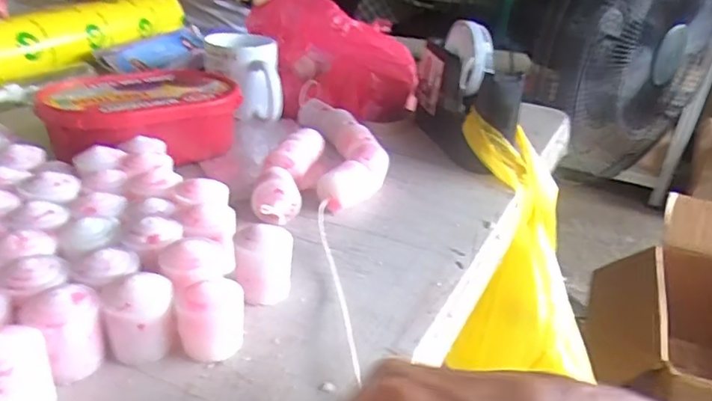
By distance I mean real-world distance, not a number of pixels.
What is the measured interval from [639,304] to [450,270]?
0.779 meters

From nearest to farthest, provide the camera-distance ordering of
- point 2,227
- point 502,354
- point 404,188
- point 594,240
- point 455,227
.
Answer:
1. point 2,227
2. point 455,227
3. point 404,188
4. point 502,354
5. point 594,240

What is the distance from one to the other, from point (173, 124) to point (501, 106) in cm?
35.7

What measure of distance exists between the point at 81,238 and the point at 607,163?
128.0 centimetres

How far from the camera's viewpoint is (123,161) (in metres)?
0.486

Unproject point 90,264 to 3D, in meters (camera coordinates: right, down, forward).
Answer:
(-0.157, 0.038, 0.346)

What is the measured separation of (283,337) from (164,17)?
877mm

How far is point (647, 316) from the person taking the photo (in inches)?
41.86

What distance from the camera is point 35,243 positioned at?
369 mm

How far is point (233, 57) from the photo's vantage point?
2.149ft

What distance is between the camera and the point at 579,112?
3.935ft

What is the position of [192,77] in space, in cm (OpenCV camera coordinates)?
(-18.2, -13.7, 65.3)

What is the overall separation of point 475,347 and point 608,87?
0.653 m

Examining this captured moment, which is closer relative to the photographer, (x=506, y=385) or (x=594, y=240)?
(x=506, y=385)

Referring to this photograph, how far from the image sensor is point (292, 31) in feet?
2.595

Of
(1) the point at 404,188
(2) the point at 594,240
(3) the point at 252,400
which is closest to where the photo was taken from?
(3) the point at 252,400

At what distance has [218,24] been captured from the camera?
167.6cm

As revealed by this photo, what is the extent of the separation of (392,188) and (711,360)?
0.954 m

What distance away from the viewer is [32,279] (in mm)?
328

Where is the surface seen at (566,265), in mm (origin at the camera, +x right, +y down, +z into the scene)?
(624, 194, 1735)

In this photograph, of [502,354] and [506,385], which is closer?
[506,385]

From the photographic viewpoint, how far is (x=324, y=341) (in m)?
0.362

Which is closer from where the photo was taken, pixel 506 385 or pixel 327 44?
pixel 506 385
